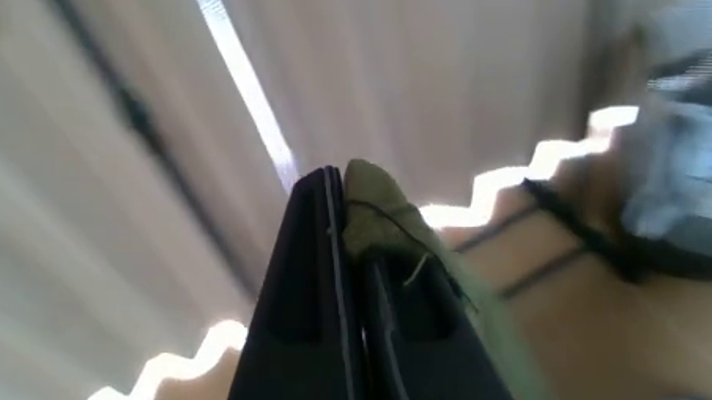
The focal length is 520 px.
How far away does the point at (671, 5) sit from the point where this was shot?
Depth: 124.6 centimetres.
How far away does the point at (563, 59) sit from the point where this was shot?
Depth: 120.0 centimetres.
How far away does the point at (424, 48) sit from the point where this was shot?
Depth: 100.4 centimetres.
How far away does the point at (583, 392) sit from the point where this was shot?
Depth: 107.4 centimetres.
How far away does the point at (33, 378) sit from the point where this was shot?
Depth: 109.3 centimetres.
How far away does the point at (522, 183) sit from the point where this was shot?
Depth: 141.9 centimetres.
